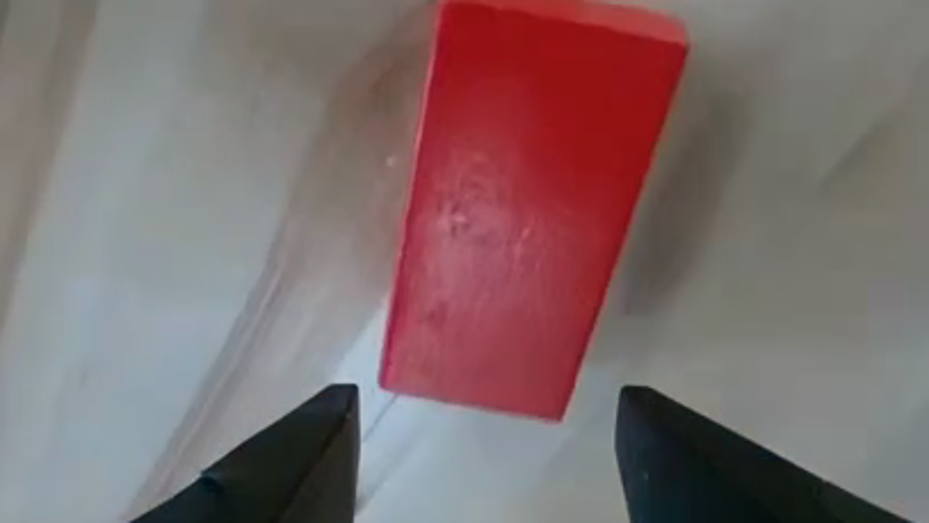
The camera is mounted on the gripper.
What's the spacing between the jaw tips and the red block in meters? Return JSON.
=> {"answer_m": 0.03}
